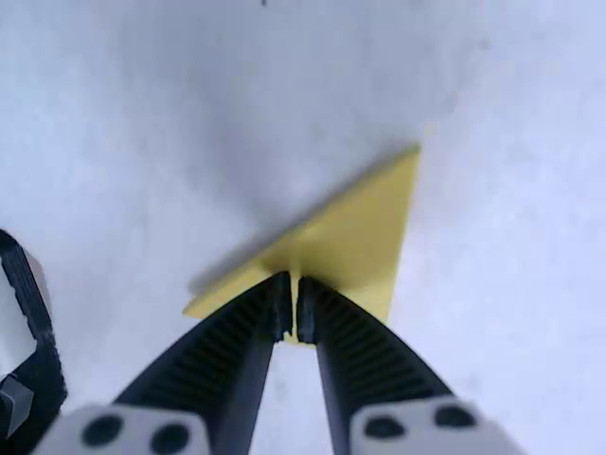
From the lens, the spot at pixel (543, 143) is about 107 mm away.
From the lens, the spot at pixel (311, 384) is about 167 mm away.
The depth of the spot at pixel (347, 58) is 111 mm.
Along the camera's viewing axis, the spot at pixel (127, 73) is 131 mm out.
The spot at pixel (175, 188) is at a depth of 144 mm.
